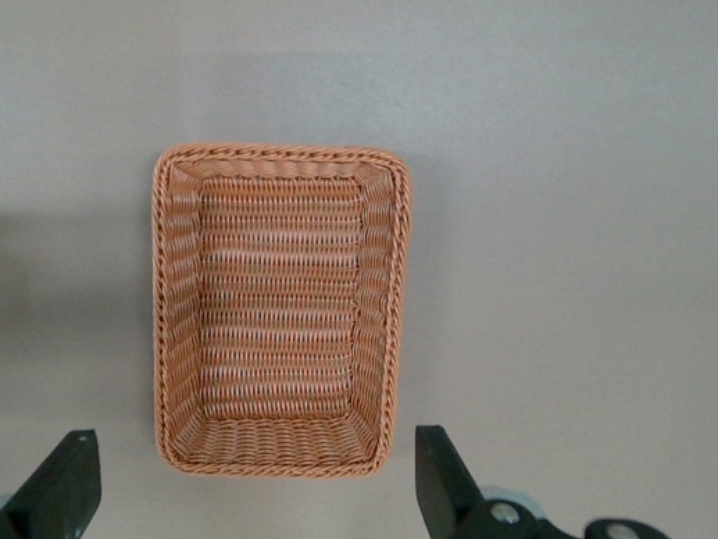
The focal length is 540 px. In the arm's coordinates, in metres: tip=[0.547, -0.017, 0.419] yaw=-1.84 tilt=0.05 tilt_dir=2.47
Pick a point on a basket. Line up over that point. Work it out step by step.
Basket: at (282, 239)
Where the gripper would land: (287, 233)
Offset right in the picture: about -0.005 m
Offset up in the picture: about -0.007 m
Picture right, in the arm's axes = (cos(yaw), sin(yaw)) = (cos(-1.84), sin(-1.84)) = (-0.266, -0.964)
Picture up, in the arm's axes = (-sin(yaw), cos(yaw)) = (0.964, -0.266)
Move = offset right * picture right + offset up * picture up = -0.005 * (-0.266, -0.964) + (-0.007) * (0.964, -0.266) = (-0.005, 0.007) m
Target = tip + move = (0.547, -0.017) + (-0.005, 0.007) = (0.542, -0.010) m
Distance to move = sqrt((-0.005)^2 + 0.007^2) = 0.009 m
Lined up to begin with (within 0.02 m)? 0.009 < 0.02, so yes
